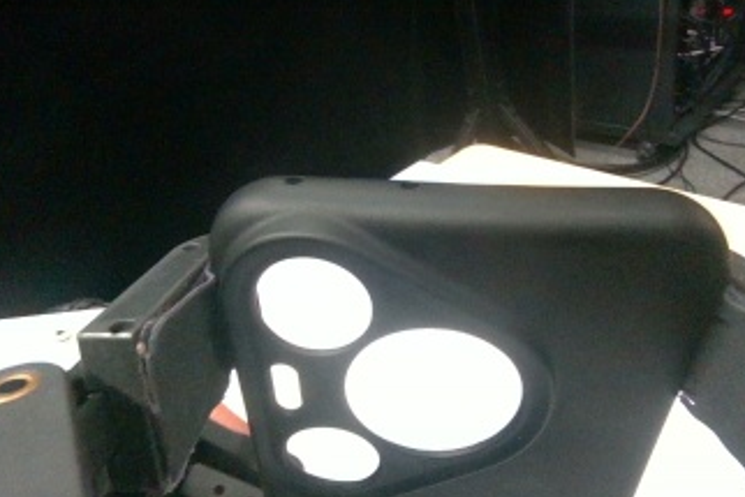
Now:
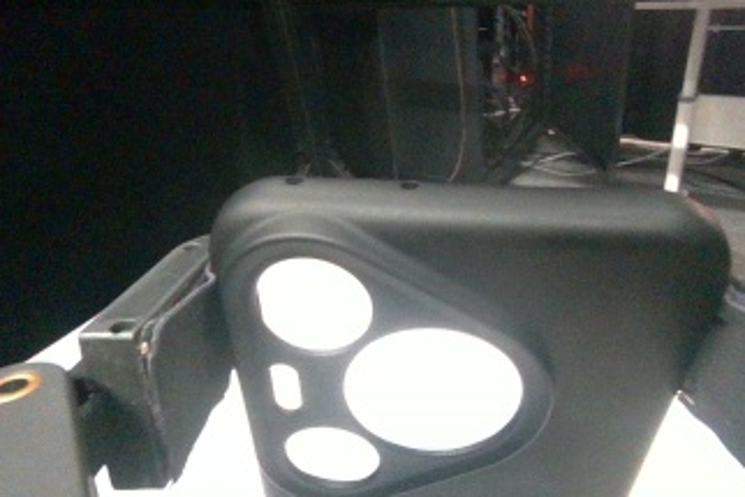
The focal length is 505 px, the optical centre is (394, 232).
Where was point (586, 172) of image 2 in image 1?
out of view
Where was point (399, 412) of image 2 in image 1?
moved
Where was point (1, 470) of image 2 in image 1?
on the gripper
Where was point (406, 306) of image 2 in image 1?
moved
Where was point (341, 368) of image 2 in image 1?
moved
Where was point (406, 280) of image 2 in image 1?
moved
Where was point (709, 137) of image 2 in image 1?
out of view
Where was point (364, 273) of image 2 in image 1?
moved
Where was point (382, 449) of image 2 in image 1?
moved
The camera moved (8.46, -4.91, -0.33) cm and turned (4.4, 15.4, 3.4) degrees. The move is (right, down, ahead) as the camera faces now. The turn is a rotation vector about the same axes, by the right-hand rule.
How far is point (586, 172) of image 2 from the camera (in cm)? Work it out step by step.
Match in image 1: out of view, so can't triangulate
Depth by eye: about 192.0 cm
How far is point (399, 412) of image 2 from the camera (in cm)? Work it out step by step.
Match in image 1: it moved, so can't triangulate
Depth by eye: about 8.6 cm
